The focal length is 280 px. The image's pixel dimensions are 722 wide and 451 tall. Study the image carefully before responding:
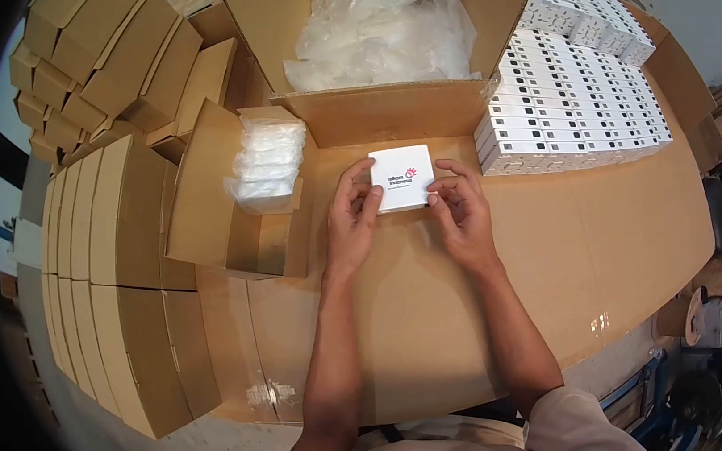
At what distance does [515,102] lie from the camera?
1.142 feet

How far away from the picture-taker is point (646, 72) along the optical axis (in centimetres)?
39.3

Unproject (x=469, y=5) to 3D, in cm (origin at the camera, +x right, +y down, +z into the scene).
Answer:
(15.7, -33.9, 29.8)

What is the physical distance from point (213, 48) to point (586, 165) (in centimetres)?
77.9

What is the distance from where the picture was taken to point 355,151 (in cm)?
44.8

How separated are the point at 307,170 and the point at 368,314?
0.803 ft

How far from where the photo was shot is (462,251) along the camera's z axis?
1.051 feet

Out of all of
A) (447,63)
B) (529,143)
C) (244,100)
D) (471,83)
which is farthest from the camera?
(244,100)

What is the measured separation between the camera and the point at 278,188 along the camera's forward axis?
0.342 meters

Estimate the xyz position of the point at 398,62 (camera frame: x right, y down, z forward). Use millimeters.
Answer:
(53, -256, 376)

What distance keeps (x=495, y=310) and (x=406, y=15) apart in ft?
1.605

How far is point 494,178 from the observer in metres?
0.417

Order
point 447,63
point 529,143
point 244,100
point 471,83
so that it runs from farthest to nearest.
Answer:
point 244,100 → point 447,63 → point 529,143 → point 471,83

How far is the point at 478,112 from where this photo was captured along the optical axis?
0.356 meters

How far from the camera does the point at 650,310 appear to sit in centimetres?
33.6

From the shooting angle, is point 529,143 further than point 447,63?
No

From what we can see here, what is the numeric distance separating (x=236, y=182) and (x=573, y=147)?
506mm

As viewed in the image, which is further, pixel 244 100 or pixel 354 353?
pixel 244 100

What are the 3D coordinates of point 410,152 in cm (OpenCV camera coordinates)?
(6.8, -10.0, 36.6)

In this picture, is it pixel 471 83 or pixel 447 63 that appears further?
pixel 447 63

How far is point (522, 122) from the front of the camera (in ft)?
1.119

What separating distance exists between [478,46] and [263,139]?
34.2cm

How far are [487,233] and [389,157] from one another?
0.168 m
